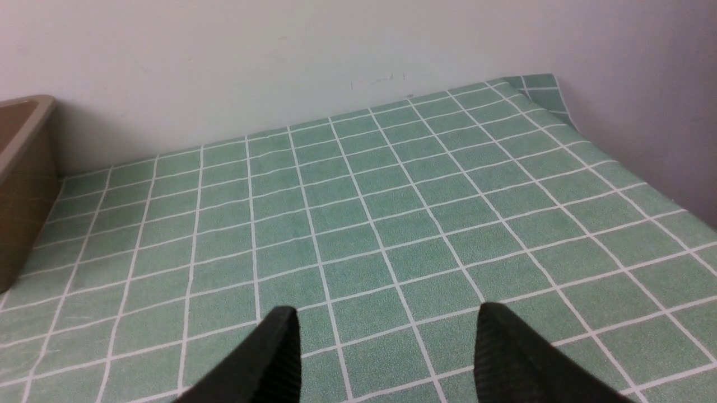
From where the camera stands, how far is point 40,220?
474mm

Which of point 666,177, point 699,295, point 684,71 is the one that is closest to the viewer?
point 699,295

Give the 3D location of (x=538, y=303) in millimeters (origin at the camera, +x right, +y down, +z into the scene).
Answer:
(107, 60, 325)

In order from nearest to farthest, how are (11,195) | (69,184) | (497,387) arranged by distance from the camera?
1. (497,387)
2. (11,195)
3. (69,184)

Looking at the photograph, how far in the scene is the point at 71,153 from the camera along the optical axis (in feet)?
1.81

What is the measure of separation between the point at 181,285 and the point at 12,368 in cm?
11.6

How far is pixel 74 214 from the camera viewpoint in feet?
1.60

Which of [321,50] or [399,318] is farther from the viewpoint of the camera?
[321,50]

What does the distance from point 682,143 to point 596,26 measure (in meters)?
0.26

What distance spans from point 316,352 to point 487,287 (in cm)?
12.0

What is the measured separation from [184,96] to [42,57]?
13.3 centimetres

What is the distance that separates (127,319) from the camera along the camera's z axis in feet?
1.18

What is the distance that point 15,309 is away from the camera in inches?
15.08

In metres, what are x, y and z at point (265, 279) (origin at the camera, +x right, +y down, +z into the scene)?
(-0.077, 0.051, 0.377)

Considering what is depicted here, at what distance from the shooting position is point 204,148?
0.57 meters

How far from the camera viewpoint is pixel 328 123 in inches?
23.15

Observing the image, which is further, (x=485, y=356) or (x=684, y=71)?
(x=684, y=71)

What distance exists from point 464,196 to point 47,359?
0.33 meters

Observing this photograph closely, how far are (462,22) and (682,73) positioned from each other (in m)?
0.34

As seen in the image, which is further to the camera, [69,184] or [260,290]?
[69,184]

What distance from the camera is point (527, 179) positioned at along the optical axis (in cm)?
44.2

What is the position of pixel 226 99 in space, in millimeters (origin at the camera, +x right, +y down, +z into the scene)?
(-157, -122, 562)

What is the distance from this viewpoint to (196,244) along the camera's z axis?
0.42m
